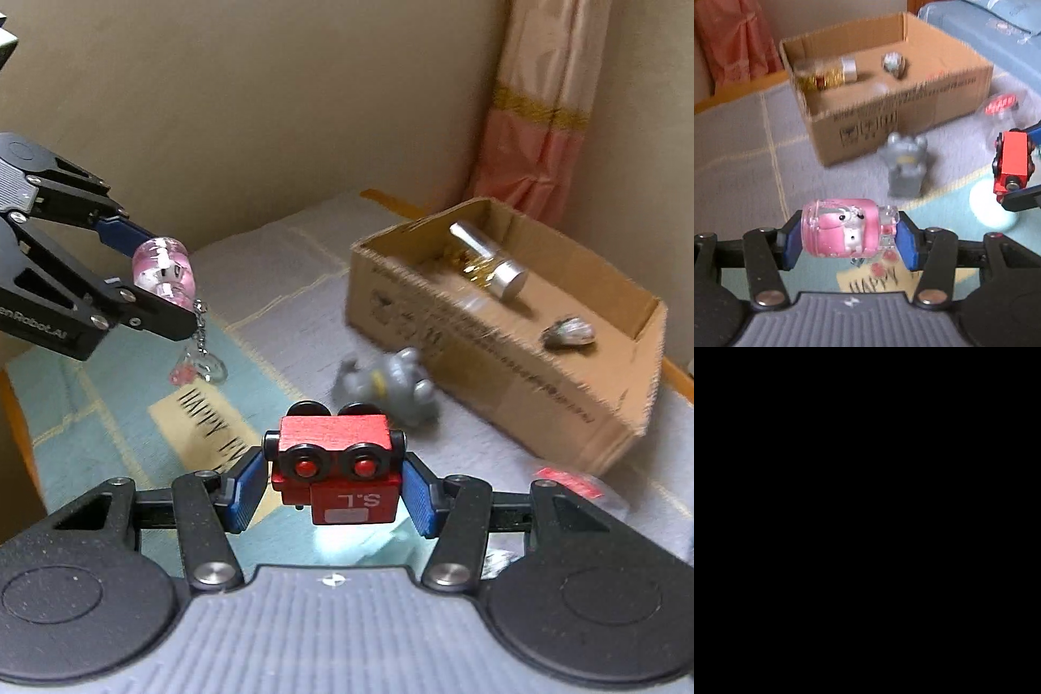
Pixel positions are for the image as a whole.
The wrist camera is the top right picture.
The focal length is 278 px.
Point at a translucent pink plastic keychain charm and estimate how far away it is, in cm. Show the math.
Pixel: (842, 228)
Opposite edges: (849, 199), (849, 258)
Apparent size = 258 − 199 = 59 px
Real size ≈ 3.0 cm
Depth = focal length × real size ÷ apparent size = 278 × 3.0 ÷ 59 = 14.1 cm
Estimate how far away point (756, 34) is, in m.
0.834
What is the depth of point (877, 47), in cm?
51.2
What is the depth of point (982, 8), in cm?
100.1
